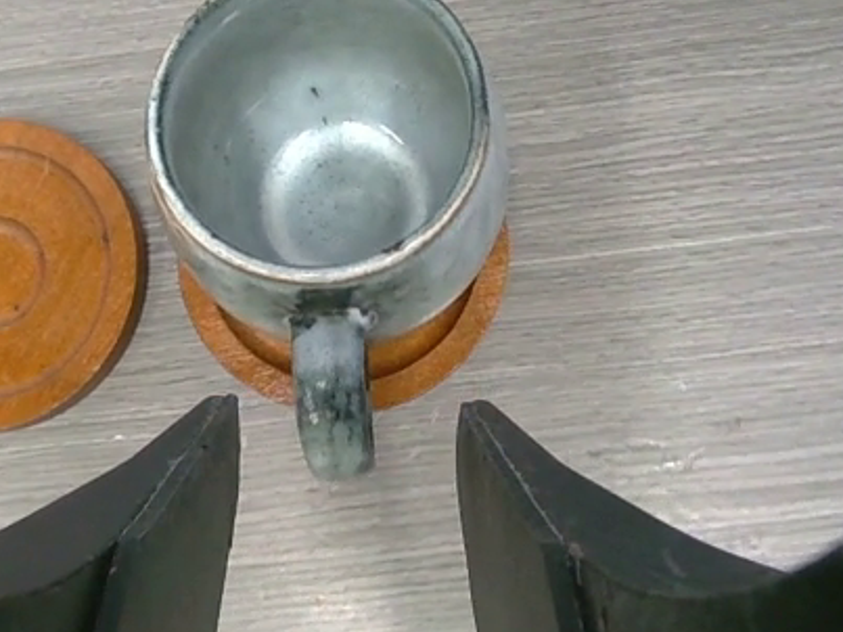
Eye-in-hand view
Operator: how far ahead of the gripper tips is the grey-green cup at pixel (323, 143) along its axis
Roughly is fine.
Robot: approximately 13cm
